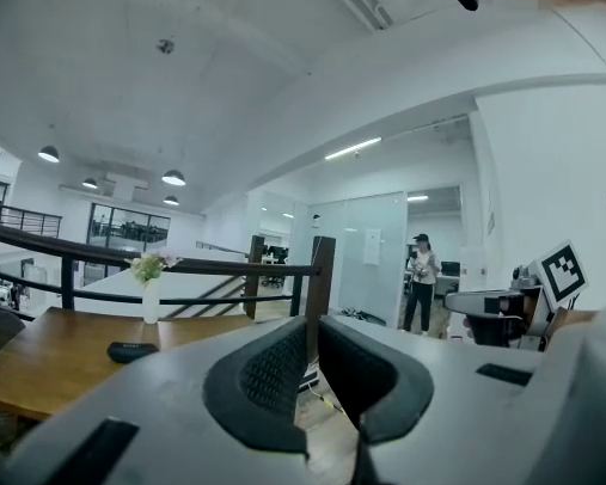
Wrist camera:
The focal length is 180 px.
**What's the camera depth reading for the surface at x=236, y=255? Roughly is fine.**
2.5m.

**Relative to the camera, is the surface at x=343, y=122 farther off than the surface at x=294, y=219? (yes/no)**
No.

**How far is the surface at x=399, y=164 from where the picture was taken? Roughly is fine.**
2.8m.

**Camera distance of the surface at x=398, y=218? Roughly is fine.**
2.8m.

